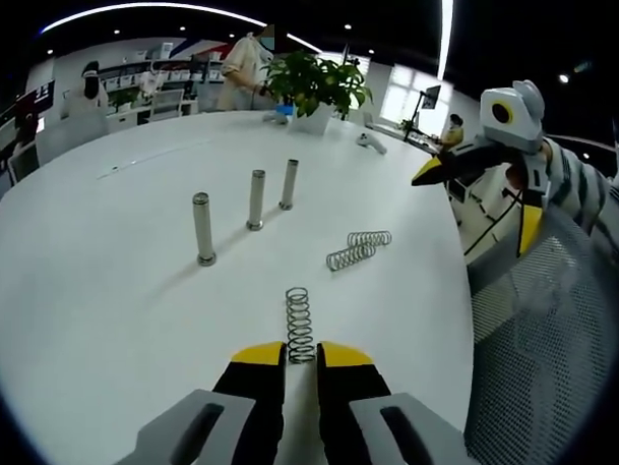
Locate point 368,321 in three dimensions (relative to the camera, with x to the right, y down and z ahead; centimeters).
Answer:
(4.4, 6.6, 14.7)

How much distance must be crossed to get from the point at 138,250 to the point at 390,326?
0.741 ft

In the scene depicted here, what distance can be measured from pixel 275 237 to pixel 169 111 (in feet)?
10.41

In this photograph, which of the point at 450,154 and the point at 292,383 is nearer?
the point at 292,383

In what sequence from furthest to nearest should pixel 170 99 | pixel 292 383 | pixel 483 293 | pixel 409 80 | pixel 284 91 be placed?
pixel 409 80 → pixel 170 99 → pixel 284 91 → pixel 483 293 → pixel 292 383

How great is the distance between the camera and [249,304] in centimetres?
13.9

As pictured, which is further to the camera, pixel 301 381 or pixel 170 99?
pixel 170 99

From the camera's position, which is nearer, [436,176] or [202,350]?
[202,350]

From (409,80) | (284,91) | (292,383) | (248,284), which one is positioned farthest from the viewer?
(409,80)

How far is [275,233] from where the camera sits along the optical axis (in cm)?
21.1

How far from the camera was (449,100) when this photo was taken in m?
3.60

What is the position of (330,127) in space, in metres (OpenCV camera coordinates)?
(0.114, -0.564, 1.054)

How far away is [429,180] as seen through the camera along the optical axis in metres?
0.23

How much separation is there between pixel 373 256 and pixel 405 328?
84 millimetres

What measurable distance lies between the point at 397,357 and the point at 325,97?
0.77 metres

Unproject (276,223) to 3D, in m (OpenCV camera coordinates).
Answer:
(-0.034, -0.010, 0.225)

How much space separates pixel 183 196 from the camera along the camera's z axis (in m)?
0.23

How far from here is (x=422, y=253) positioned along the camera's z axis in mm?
237

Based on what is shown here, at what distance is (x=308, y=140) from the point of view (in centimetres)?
62.1

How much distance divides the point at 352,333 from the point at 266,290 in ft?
0.23

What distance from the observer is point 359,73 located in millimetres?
590

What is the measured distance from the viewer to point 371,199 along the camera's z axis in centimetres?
33.4

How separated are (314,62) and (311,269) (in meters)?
0.75
